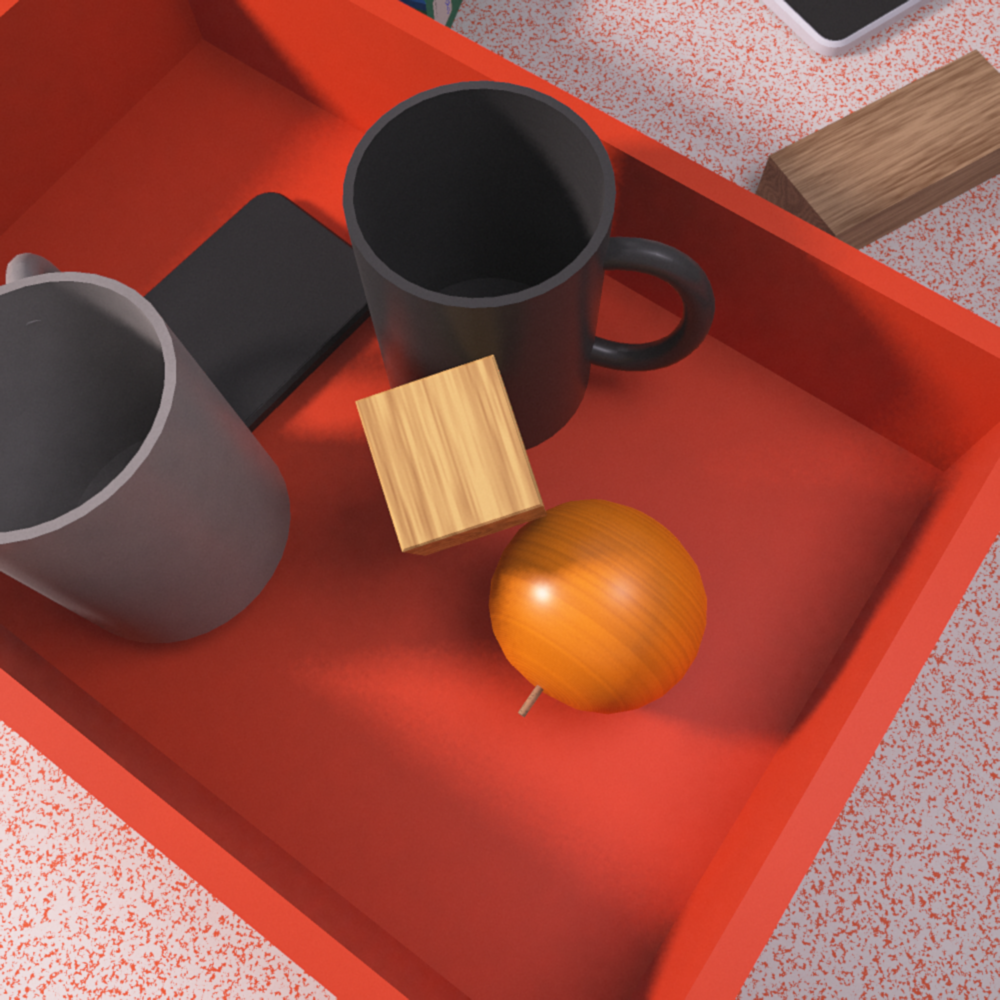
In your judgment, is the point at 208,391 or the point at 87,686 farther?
the point at 87,686

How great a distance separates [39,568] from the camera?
0.258m

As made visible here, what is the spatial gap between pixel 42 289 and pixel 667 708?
23.3 cm

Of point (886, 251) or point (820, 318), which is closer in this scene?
point (820, 318)

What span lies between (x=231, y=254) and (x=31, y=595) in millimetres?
149

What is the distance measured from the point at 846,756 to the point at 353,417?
8.25 inches

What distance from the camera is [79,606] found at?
29.1 centimetres

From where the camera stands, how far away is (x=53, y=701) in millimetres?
276

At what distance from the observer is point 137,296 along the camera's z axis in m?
0.268

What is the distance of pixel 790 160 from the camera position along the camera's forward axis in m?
0.381

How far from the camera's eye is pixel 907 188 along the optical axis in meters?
0.376

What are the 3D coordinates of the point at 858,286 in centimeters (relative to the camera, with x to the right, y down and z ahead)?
(11.2, -6.7, 30.6)

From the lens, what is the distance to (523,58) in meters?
0.432

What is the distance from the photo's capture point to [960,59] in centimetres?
39.7

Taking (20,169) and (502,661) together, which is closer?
(502,661)

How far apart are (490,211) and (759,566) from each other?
6.20 inches

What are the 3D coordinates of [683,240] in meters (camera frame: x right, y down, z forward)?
(0.064, -0.090, 0.342)
